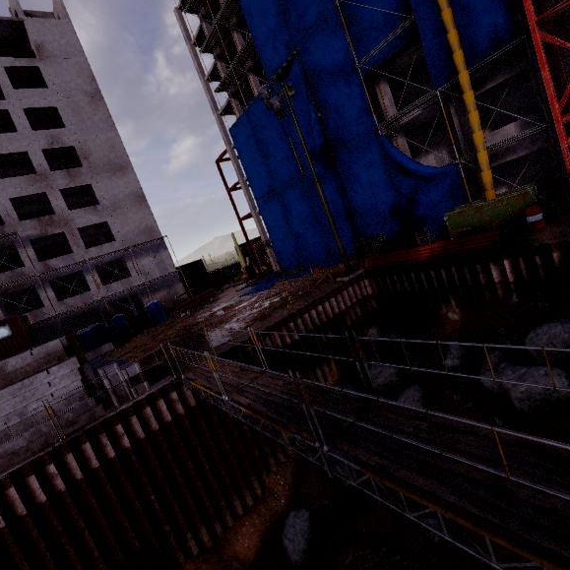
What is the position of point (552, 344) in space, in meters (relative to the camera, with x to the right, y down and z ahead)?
(8.03, 1.77, 9.70)

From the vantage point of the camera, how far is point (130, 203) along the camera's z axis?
3360 centimetres

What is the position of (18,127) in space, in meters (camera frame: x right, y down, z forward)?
(-25.01, -14.76, 28.63)

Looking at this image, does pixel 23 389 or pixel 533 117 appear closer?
pixel 23 389

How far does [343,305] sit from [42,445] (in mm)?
13621

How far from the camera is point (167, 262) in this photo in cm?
3530

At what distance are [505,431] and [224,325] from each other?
54.6ft

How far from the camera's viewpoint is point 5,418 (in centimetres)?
955

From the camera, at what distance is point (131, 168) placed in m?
34.0

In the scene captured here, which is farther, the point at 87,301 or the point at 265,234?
the point at 265,234

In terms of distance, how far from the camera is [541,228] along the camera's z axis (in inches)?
526

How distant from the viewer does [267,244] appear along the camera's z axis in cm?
3834

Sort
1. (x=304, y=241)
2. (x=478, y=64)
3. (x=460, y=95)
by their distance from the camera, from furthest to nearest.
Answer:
(x=304, y=241) > (x=460, y=95) > (x=478, y=64)

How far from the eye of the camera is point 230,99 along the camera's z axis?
33.1 m

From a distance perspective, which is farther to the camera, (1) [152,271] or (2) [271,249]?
(2) [271,249]

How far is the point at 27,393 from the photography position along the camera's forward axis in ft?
32.4

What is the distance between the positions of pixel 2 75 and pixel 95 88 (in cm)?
758

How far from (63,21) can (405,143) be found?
121ft

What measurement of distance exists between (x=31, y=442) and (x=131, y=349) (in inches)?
510

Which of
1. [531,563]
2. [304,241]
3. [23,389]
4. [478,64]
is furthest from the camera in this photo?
[304,241]

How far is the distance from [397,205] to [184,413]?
18.2 metres

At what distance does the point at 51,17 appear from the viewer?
34.3 metres

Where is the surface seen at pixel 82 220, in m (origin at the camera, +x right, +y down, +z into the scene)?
(-20.32, -6.52, 30.91)
